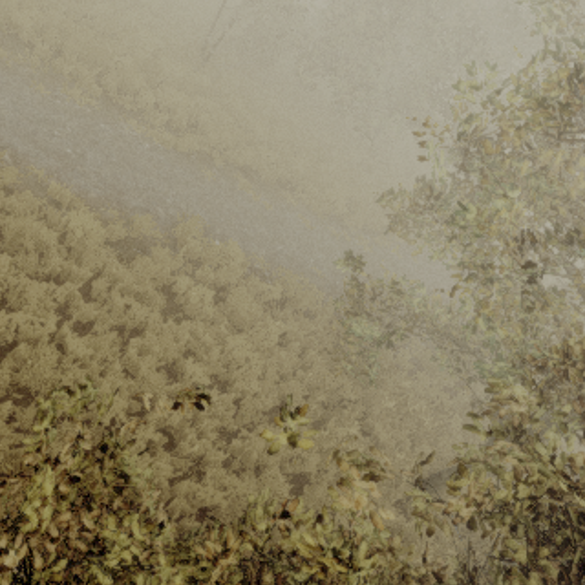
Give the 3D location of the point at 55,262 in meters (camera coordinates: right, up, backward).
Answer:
(-3.62, 0.51, -8.95)

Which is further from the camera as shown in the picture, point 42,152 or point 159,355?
point 42,152

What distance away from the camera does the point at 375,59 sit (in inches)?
779

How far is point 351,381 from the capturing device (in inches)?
484

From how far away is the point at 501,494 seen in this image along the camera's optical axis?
4450mm

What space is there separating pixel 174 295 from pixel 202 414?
95.9 inches

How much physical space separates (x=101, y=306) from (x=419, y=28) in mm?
14905

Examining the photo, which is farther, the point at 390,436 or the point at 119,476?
the point at 390,436

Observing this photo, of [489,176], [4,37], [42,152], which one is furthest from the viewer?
[4,37]

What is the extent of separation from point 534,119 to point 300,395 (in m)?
6.63

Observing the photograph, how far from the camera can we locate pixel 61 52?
13.0 meters

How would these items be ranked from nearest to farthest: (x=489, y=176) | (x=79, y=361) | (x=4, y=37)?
(x=489, y=176) < (x=79, y=361) < (x=4, y=37)

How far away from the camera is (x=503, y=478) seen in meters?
4.53

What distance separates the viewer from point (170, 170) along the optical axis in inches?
517

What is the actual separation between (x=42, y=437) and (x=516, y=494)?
3575mm

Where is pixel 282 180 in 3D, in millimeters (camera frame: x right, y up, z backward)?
(-309, 3366, -16846)

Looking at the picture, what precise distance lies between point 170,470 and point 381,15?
16708 millimetres

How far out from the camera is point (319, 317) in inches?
510

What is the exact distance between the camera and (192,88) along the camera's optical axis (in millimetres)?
15434

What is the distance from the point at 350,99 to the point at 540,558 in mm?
17793

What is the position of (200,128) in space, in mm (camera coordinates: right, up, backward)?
(-2457, 4373, -14961)

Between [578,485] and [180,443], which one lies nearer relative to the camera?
[578,485]

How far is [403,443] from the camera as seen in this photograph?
1247 centimetres
